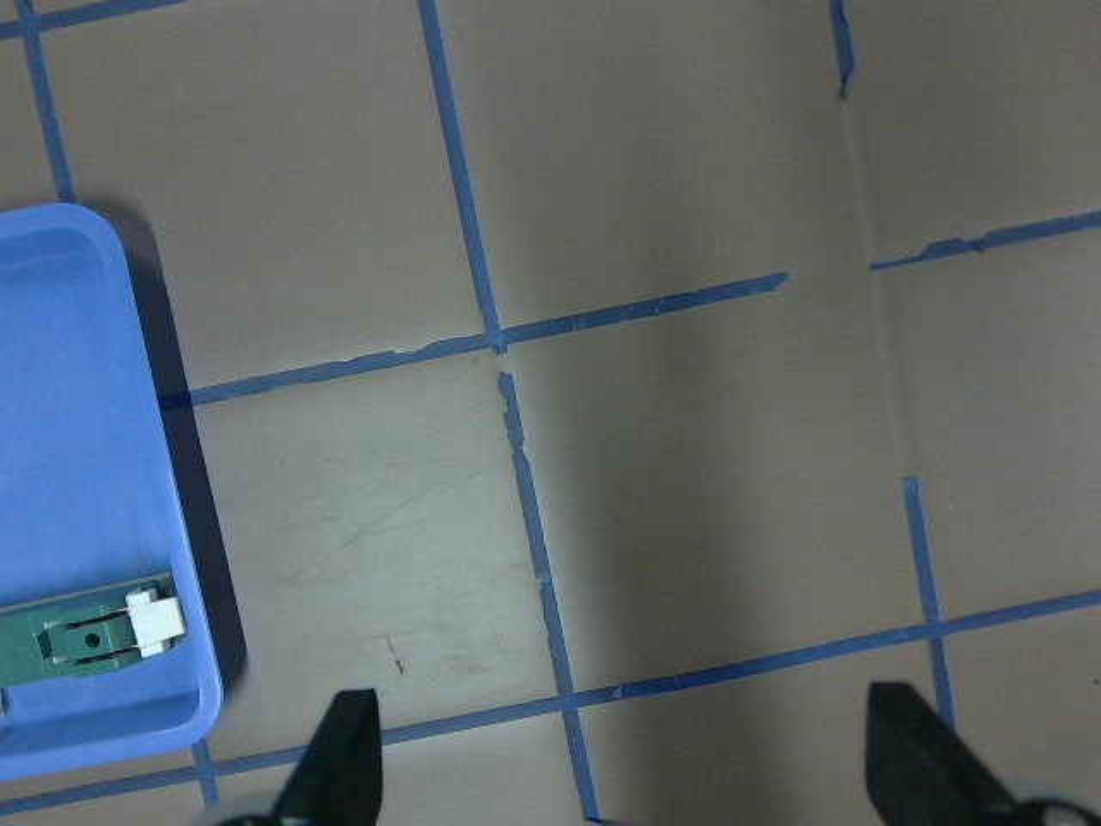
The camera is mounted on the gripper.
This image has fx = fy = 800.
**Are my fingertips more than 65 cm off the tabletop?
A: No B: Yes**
A

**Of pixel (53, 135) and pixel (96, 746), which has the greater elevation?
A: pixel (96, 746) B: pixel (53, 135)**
A

